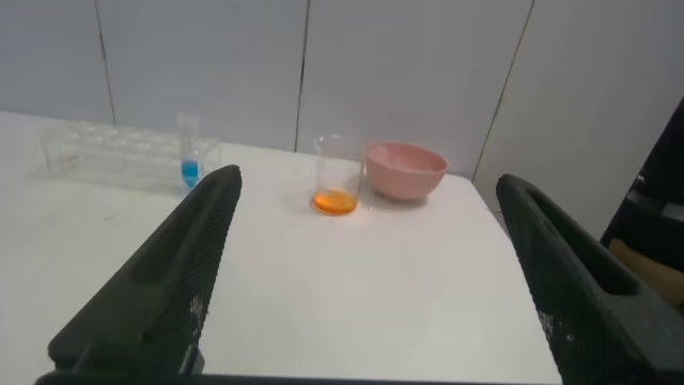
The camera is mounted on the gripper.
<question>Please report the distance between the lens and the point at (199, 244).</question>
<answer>It's 3.4 inches away.</answer>
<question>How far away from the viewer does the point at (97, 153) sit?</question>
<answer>24.2 inches from the camera.</answer>
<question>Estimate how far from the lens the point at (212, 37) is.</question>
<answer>Roughly 26.2 inches.</answer>
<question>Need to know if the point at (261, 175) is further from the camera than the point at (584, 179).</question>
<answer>no</answer>
